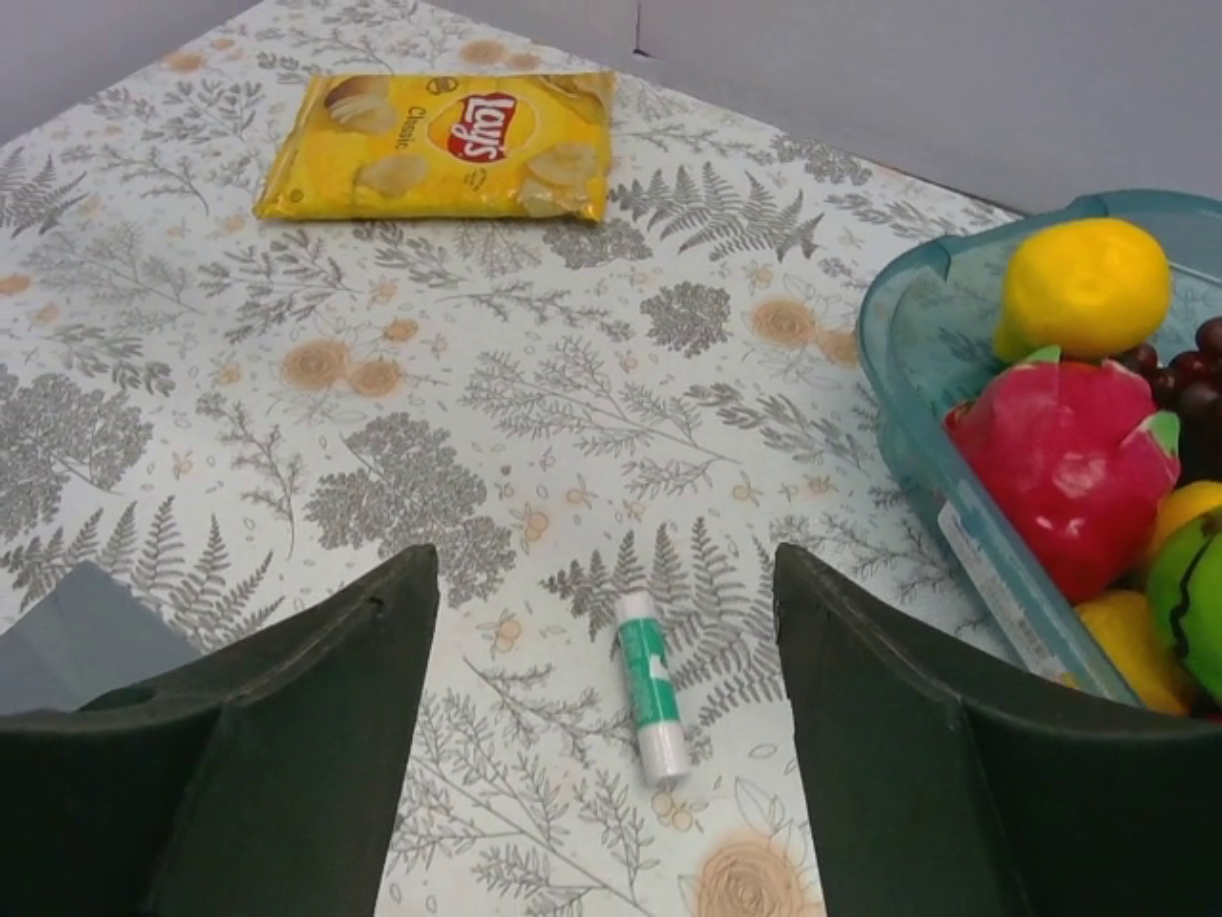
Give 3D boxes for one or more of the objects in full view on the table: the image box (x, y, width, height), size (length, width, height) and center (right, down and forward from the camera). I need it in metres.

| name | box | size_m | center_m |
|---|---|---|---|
| green and white marker | [615, 592, 76, 197] | [0.084, 0.019, 0.020] | [0.018, 0.102, 0.334] |

